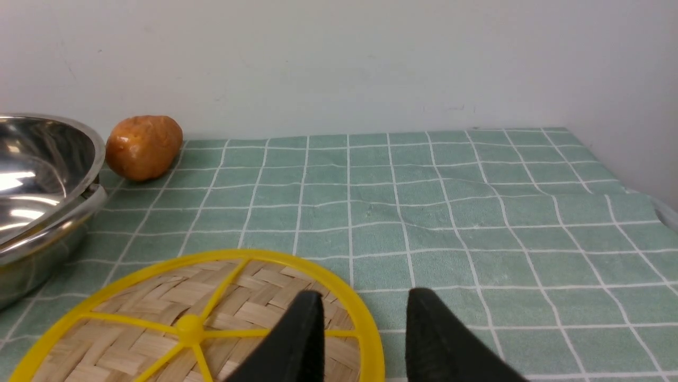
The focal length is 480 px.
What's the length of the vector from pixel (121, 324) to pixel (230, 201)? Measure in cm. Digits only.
18.3

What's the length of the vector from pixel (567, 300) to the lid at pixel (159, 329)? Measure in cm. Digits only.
27.5

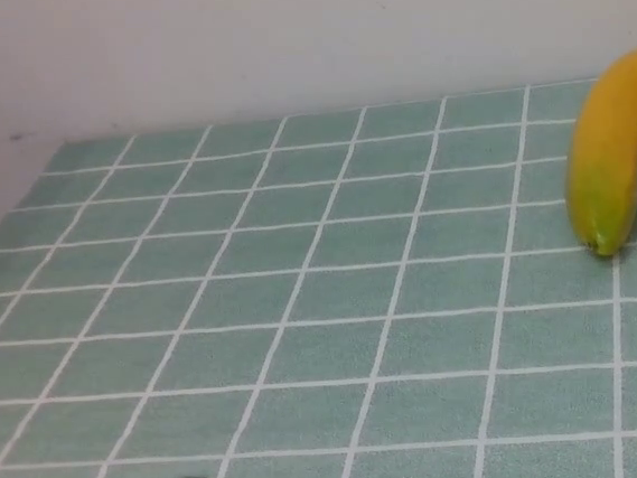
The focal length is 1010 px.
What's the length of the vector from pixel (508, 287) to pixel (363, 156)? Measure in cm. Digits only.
16.0

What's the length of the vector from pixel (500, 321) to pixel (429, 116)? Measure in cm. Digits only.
19.8

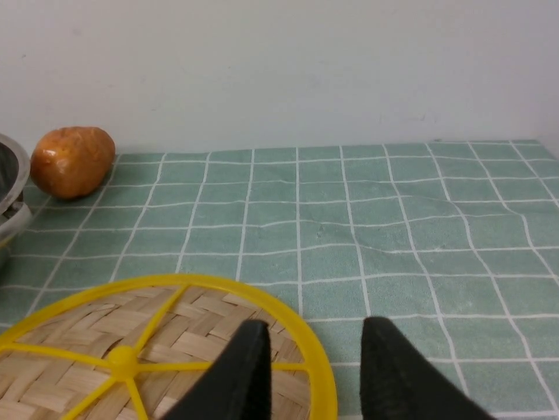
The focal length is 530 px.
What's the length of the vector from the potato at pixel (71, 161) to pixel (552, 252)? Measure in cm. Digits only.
41.1

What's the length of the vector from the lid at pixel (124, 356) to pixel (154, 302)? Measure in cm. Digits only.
6.5

